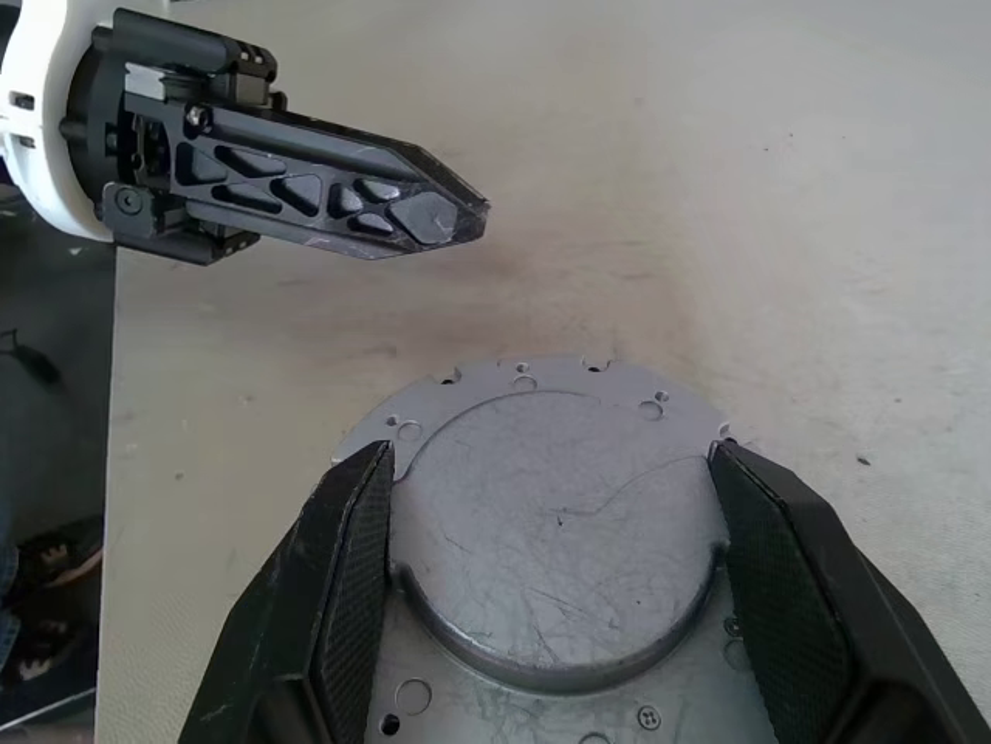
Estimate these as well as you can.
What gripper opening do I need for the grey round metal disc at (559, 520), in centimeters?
Approximately 5.2 cm
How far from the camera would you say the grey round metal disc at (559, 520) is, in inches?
Approximately 3.8 in
